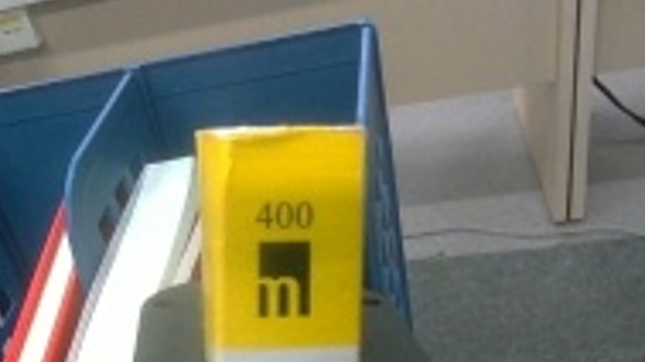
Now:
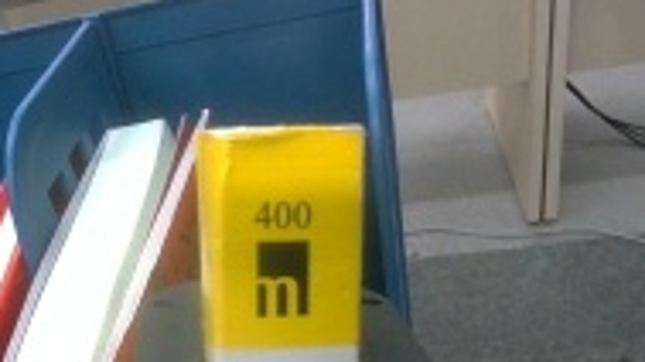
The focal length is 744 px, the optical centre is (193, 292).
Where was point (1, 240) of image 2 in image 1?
[60, 264]
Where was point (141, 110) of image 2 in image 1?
[174, 148]
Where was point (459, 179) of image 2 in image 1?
[485, 178]
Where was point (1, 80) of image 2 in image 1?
[55, 121]
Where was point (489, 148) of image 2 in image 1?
[517, 148]
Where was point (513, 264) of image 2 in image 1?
[538, 264]
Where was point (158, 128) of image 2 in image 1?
[189, 163]
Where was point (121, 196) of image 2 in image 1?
[158, 225]
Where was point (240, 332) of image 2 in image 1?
moved
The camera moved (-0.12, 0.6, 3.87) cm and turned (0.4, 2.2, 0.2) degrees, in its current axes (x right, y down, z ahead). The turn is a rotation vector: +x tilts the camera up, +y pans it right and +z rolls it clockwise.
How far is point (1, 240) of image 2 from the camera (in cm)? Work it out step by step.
Match in image 1: (60, 264)
Lens distortion: small
Without the rotation = (60, 264) rotated by (-0.4, -2.2, -0.2) degrees = (30, 270)
Shift in y = 270 − 240 = 30 px
Pixels from centre = 270 − 292 = -22 px
Depth = (focal length × move down − pixels from centre × move ahead) / shift = (744 × 0.6 − (-22) × 3.87) / 30 = (446.4 − (-85.14)) / 30 = 531.54 / 30 = 17.7 cm
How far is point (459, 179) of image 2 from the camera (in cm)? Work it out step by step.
Match in image 1: (485, 178)
Lens distortion: small
Without the rotation = (485, 178) rotated by (-0.4, -2.2, -0.2) degrees = (452, 184)
Shift in x = 452 − 459 = -7 px, too small to triangulate
Estimated depth ≈ 177.0 cm
